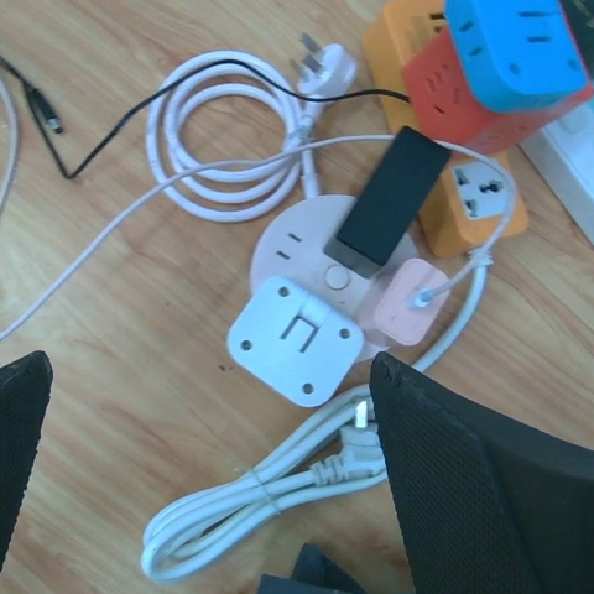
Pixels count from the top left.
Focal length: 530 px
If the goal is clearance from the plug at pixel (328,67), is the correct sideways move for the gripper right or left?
left
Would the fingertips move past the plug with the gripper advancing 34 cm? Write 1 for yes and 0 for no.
1
